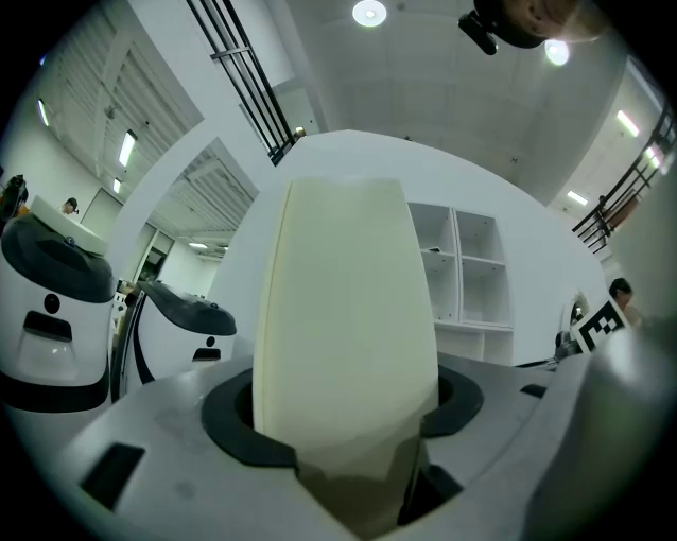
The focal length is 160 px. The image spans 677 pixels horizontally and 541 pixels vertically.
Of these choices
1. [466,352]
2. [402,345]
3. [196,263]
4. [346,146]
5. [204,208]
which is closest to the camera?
[402,345]

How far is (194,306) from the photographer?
57.0 cm

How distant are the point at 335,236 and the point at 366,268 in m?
0.02

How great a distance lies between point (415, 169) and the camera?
1.23 meters

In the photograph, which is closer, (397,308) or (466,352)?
(397,308)

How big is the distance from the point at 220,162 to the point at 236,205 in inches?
37.04

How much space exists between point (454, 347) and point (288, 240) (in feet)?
3.23

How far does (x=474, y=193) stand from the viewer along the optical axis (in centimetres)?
99.7

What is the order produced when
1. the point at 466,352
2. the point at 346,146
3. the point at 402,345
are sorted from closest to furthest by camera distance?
1. the point at 402,345
2. the point at 466,352
3. the point at 346,146

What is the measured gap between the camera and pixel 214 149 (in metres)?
1.07

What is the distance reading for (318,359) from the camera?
5.0 centimetres

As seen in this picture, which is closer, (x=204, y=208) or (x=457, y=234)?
(x=457, y=234)

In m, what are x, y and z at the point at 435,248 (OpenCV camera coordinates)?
(0.446, -0.100, 0.667)

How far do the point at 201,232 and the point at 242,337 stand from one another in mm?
3859

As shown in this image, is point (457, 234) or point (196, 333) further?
point (457, 234)

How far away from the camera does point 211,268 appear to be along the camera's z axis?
13.416 ft

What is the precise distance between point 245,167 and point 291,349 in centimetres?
191.5

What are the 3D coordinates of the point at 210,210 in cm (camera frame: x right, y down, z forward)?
(-230.7, -107.8, 235.6)

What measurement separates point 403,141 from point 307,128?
2.53m

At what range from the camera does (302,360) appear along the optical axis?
5.0 centimetres

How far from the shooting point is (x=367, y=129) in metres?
2.96

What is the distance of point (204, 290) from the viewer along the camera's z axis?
3.83m

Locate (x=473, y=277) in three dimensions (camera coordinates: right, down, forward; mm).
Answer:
(759, 40, 741)
